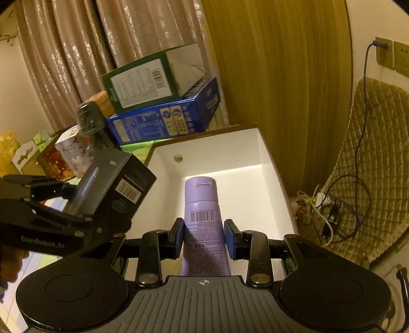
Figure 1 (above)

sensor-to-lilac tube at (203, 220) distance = 133 millimetres
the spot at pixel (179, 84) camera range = 406 millimetres
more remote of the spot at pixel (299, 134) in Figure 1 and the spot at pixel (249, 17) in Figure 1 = the spot at pixel (299, 134) in Figure 1
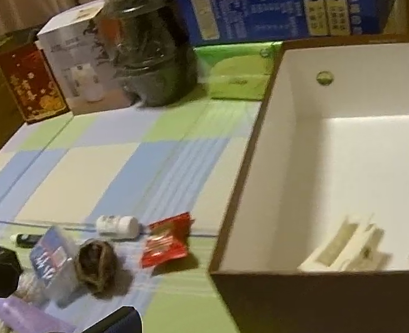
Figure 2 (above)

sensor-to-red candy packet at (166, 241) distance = 419 millimetres
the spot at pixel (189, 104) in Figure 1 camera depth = 408 millimetres
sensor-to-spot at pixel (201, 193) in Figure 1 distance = 145 millimetres
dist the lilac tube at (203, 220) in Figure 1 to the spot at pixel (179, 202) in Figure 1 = 317 millimetres
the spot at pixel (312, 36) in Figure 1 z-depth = 420 millimetres
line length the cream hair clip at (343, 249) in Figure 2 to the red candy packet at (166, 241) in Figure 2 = 176 millimetres
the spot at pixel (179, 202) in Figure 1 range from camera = 443 millimetres
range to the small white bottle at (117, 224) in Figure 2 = 471 millimetres
